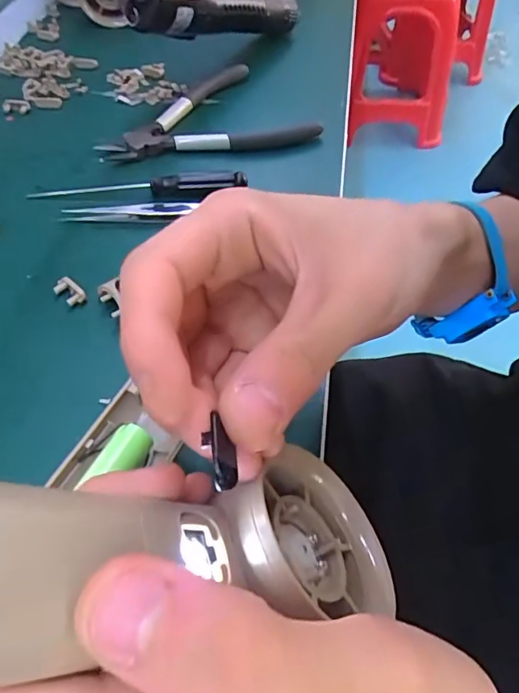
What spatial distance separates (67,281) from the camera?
0.275 meters

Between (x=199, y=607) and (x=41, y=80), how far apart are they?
426mm

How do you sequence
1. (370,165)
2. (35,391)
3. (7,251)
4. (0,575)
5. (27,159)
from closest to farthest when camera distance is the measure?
(0,575), (35,391), (7,251), (27,159), (370,165)

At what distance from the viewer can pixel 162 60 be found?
16.78 inches

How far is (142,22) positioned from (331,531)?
33.3 cm

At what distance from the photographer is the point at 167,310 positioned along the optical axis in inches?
5.26

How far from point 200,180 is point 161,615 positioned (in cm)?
27.2

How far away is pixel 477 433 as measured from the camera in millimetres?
339

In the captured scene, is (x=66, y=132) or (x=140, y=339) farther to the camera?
(x=66, y=132)

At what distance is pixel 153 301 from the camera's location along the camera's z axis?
0.436 feet

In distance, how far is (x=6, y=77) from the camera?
40.3cm

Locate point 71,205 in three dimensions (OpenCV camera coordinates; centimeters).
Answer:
(-11.5, -8.7, 31.5)

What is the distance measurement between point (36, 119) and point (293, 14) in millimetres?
252

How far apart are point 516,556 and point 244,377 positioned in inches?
10.51

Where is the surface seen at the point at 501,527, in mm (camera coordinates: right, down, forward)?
(150, 112, 322)

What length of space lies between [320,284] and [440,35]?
156.5 cm

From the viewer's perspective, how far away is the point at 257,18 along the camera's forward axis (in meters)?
0.412

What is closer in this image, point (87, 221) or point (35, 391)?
point (35, 391)

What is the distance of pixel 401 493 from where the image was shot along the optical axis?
341 mm

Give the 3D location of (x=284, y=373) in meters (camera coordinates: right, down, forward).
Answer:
(0.007, 0.007, 0.140)

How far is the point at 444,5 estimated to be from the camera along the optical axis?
1.310 m

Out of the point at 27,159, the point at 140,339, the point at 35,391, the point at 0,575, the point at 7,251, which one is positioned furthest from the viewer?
the point at 27,159

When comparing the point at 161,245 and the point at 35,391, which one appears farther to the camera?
the point at 35,391
